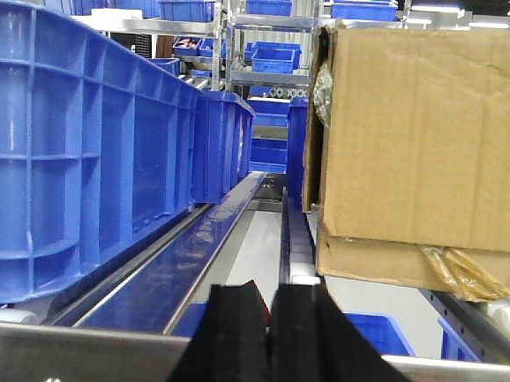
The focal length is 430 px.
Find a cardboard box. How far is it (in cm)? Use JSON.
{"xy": [425, 150], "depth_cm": 31.6}
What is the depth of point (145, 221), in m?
0.422
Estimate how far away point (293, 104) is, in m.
0.687
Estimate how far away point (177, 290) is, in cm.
31.8
